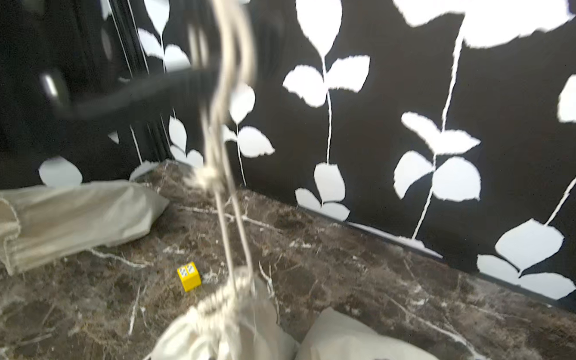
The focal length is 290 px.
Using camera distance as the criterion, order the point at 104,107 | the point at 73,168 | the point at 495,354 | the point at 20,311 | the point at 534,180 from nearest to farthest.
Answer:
the point at 104,107, the point at 495,354, the point at 534,180, the point at 20,311, the point at 73,168

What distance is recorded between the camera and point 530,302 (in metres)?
0.456

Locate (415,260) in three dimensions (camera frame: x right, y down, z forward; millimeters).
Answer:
(240, 144, 533)

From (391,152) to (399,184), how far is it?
0.206 feet

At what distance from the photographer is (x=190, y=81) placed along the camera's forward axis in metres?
0.090

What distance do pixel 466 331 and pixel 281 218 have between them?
1.266ft

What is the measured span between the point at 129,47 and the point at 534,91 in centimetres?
82.7

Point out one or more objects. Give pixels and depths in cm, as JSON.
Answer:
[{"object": "yellow cube", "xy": [189, 276], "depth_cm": 48.2}]

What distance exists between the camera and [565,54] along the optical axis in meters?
0.360

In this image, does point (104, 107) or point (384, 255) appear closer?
point (104, 107)

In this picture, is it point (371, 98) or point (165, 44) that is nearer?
point (371, 98)

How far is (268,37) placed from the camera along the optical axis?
93 millimetres

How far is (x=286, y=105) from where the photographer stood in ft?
1.998

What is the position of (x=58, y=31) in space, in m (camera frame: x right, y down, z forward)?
(-0.059, -0.035, 0.079)

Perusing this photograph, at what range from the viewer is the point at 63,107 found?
81 mm

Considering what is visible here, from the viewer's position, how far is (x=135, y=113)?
0.088m

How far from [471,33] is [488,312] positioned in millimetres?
387

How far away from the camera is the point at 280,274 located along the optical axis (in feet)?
1.684
